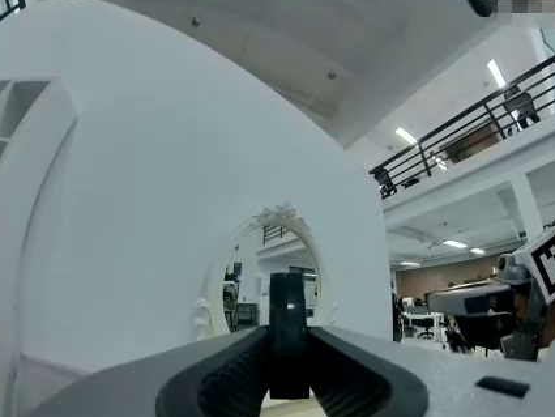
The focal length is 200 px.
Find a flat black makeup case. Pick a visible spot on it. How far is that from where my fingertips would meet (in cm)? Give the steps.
Where the fingertips would meet: pixel (297, 323), depth: about 11.0 cm
Flat black makeup case: pixel (286, 335), depth: about 10.1 cm
Forward = object depth - fingertip depth = 10.1 - 11.0 = -0.9 cm
Right of the fingertips: about -0.6 cm
Down from the fingertips: about 0.2 cm
Straight-line distance = sqrt(forward^2 + right^2 + down^2) = sqrt((-0.9)^2 + (-0.6)^2 + 0.2^2) = 1.1 cm
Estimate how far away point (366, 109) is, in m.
4.132
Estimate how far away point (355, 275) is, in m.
1.027
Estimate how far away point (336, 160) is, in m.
1.249
